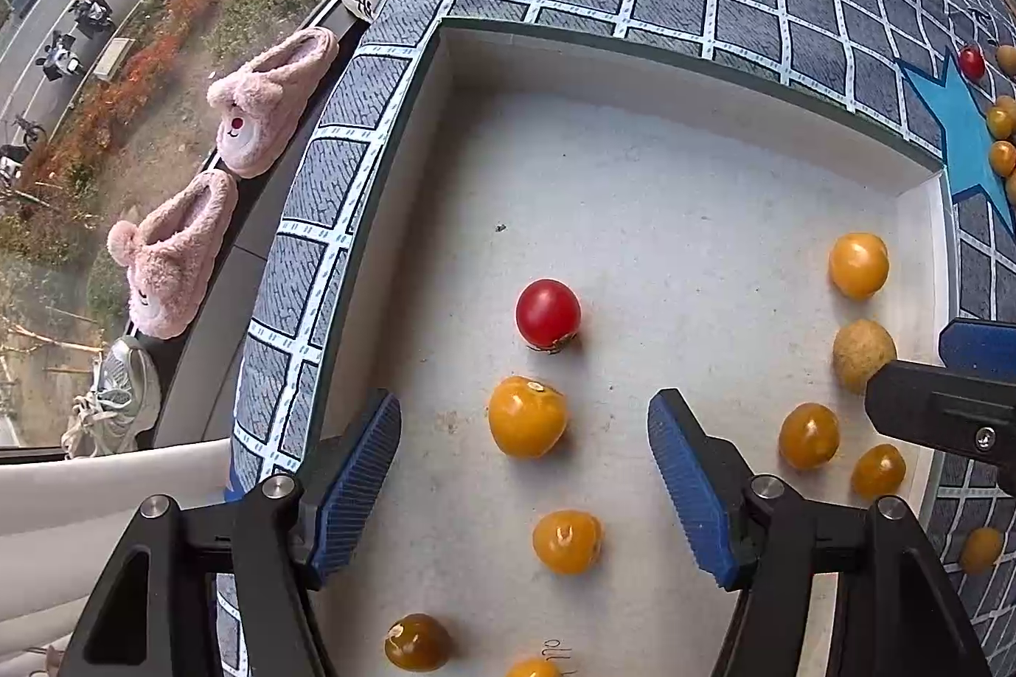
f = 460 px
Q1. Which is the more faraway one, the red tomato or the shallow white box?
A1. The shallow white box.

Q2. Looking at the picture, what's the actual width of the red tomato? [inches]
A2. 0.8 inches.

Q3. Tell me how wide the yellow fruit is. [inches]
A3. 0.9 inches.

